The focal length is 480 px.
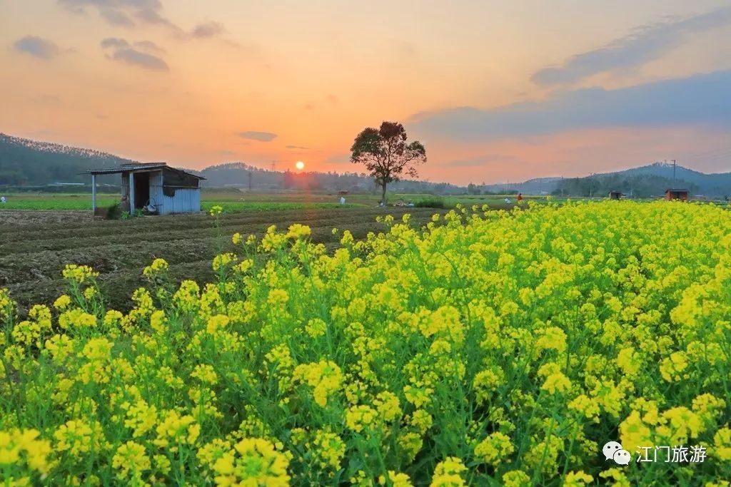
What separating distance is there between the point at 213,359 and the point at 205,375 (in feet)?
2.61

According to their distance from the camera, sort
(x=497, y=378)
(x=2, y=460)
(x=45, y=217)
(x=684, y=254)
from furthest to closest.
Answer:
(x=45, y=217)
(x=684, y=254)
(x=497, y=378)
(x=2, y=460)

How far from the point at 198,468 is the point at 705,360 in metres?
3.77

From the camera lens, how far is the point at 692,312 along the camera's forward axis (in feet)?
11.9

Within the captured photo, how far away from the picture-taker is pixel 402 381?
11.8 feet

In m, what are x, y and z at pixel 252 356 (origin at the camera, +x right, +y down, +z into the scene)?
(-1.00, 1.00, 4.23)

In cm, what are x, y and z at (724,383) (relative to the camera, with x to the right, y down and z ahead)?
(240, 94, 319)

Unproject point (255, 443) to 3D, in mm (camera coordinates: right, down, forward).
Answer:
(-386, 704, 1681)

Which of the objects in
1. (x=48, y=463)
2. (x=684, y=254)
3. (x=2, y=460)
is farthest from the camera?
(x=684, y=254)

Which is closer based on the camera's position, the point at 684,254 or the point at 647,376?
the point at 647,376

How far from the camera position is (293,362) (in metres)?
3.54

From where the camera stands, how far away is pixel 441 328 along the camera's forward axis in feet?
10.6

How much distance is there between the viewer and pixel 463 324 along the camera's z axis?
14.0ft

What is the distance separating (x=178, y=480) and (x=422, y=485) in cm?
148

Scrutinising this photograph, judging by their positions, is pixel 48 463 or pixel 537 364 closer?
pixel 48 463

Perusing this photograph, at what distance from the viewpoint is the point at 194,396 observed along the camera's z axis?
3416 mm

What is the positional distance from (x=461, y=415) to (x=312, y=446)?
0.98 m

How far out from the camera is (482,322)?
14.2ft

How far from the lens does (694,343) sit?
144 inches

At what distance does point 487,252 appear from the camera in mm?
8219

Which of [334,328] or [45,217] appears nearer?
[334,328]

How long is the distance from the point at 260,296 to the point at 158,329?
1414 millimetres

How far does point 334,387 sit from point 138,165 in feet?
106
